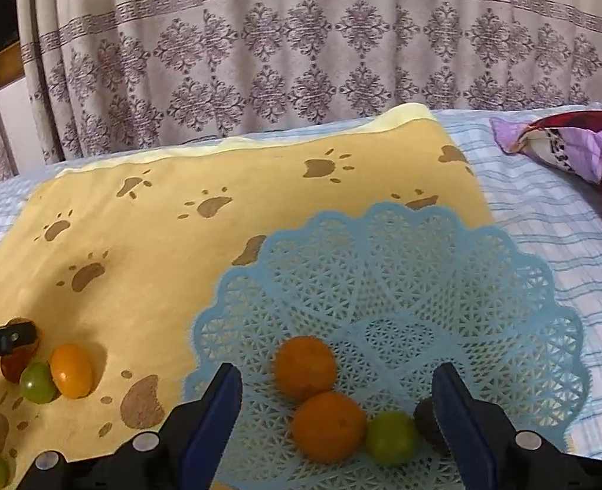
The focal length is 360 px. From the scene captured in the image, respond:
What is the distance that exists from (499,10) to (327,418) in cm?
86.2

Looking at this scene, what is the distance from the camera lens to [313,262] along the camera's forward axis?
248mm

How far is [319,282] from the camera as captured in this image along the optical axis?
24.9cm

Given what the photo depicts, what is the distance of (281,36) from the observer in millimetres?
713

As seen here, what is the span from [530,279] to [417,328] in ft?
0.266

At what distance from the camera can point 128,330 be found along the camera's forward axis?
0.883 ft

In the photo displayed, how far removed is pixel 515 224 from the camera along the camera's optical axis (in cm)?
30.6

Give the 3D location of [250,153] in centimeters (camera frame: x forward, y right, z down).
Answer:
(48.5, -7.0, -12.6)

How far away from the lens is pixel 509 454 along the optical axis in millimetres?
61

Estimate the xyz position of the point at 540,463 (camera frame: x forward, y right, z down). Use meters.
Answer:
(0.055, 0.051, 0.046)

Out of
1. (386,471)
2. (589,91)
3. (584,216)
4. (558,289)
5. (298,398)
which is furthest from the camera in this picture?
(589,91)

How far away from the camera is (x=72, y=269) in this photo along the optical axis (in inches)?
13.57

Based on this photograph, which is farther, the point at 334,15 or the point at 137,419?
the point at 334,15

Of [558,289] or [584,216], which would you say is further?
[584,216]

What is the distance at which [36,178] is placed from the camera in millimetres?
593

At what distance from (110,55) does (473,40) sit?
34.29 inches

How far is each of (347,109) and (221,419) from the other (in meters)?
0.836

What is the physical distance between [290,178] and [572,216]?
323mm

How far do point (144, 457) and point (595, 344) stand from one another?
270 mm

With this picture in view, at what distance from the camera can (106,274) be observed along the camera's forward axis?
0.330 m

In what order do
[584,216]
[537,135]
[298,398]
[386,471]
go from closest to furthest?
1. [386,471]
2. [298,398]
3. [584,216]
4. [537,135]

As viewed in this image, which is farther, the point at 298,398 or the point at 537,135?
the point at 537,135

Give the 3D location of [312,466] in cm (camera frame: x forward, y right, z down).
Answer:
(16.0, 0.4, 11.2)
